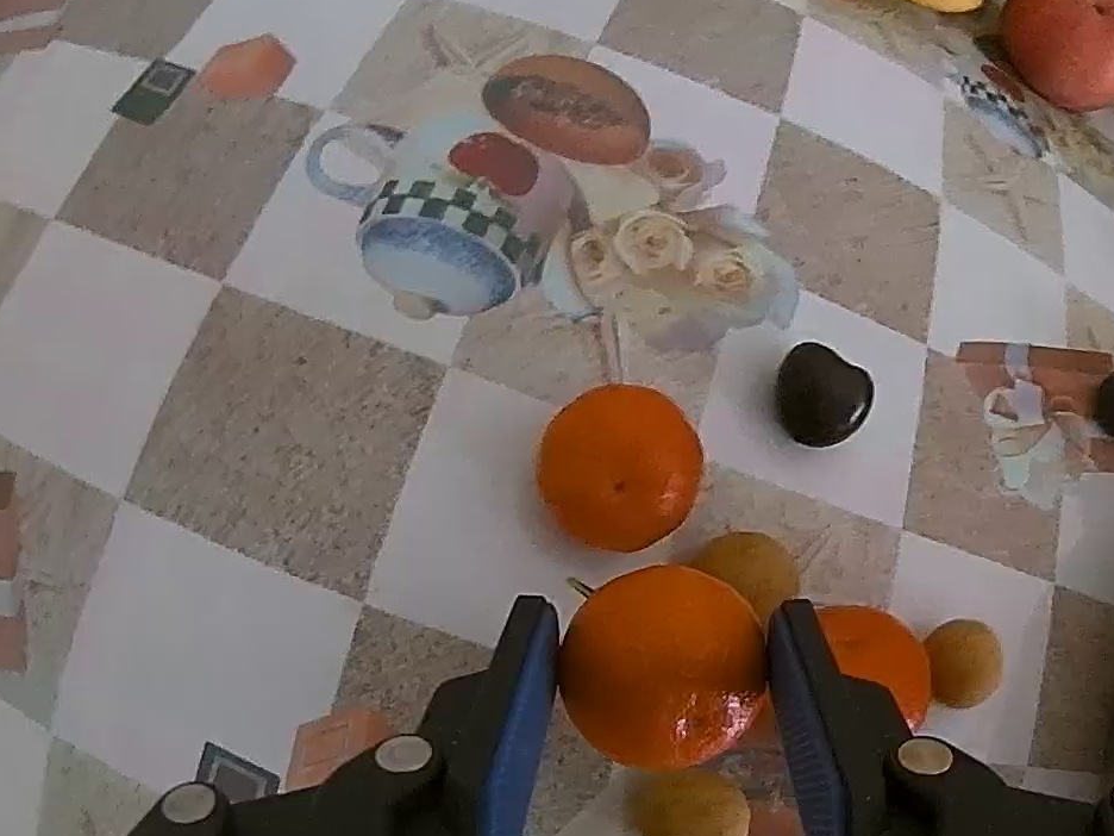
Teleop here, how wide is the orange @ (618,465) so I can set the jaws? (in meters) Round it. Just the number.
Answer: 0.04
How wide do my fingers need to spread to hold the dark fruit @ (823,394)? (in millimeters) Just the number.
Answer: 26
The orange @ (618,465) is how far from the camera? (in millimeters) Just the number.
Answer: 153
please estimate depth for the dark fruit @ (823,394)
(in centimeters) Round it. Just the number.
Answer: 18
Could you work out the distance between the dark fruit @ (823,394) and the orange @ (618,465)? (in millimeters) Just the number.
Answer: 62
